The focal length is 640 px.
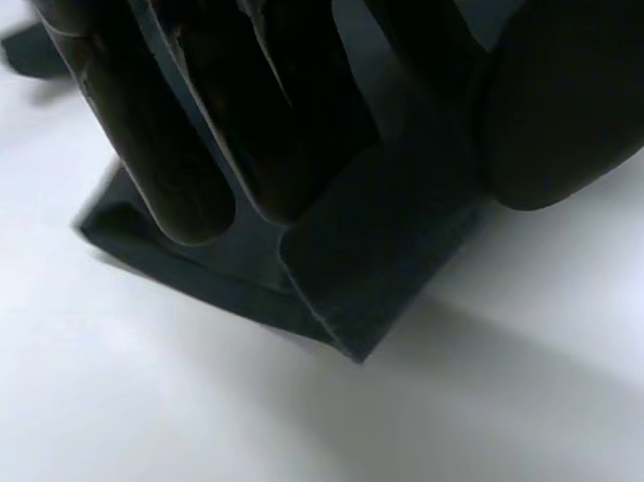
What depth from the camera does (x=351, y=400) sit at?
0.899 ft

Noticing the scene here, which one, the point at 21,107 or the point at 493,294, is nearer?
the point at 493,294

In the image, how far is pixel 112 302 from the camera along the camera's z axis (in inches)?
13.95

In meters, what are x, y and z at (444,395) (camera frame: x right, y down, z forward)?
(0.051, 0.064, 0.261)

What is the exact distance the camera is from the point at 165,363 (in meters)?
0.32

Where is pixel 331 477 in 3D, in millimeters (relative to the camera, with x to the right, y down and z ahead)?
(4, 97, 260)

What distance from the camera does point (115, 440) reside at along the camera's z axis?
1.004 ft

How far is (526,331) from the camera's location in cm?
26.2

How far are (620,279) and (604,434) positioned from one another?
2.59 inches

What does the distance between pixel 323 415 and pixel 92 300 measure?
0.520 ft

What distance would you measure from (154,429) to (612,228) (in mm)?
228

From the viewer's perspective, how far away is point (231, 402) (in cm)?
29.4

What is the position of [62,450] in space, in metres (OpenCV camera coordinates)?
(-0.125, 0.101, 0.314)

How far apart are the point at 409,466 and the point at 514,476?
4.1 cm

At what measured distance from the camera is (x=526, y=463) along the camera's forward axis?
0.772ft

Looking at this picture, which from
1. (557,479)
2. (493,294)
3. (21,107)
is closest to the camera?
(557,479)

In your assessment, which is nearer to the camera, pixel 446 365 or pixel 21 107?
pixel 446 365

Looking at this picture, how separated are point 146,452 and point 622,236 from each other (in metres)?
0.23

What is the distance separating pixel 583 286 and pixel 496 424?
0.230 ft

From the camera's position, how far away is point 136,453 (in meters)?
0.30

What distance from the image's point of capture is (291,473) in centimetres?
26.7

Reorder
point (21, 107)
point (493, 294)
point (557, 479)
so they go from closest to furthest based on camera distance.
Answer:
point (557, 479)
point (493, 294)
point (21, 107)
